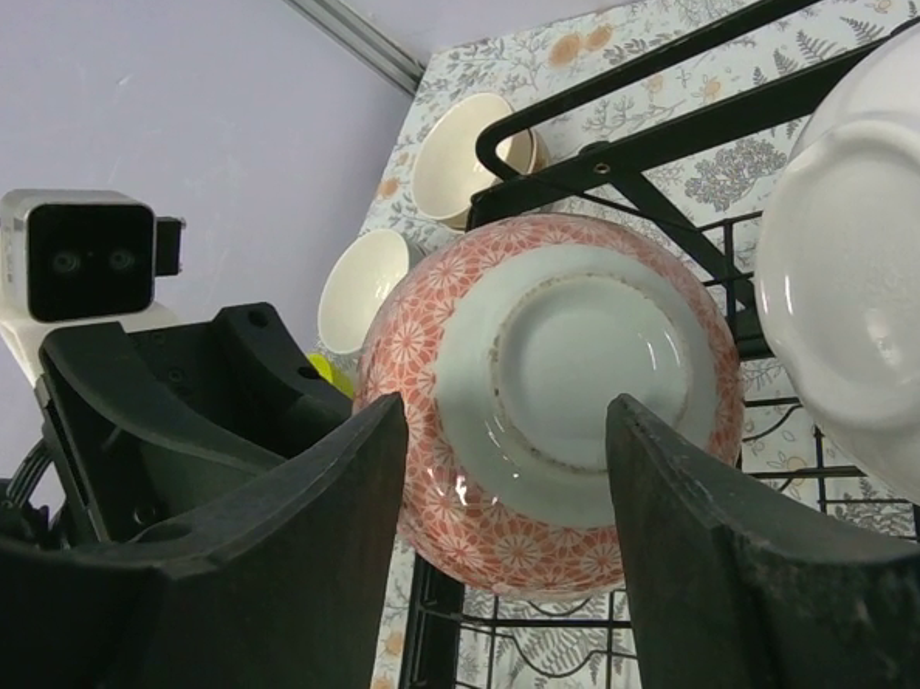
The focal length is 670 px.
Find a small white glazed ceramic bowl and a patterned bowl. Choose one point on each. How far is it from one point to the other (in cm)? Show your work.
Small white glazed ceramic bowl: pixel (449, 177), depth ≈ 58.0 cm
Patterned bowl: pixel (549, 318), depth ≈ 15.4 cm
Offset in the image plane ≈ 14.0 cm
Depth offset = 58.0 - 15.4 = 42.6 cm
Distance = sqrt(offset in the image plane^2 + depth offset^2) = sqrt(14.0^2 + 42.6^2) = 44.8 cm
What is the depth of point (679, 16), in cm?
57.8
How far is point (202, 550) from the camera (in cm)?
6.6
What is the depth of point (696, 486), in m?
0.091
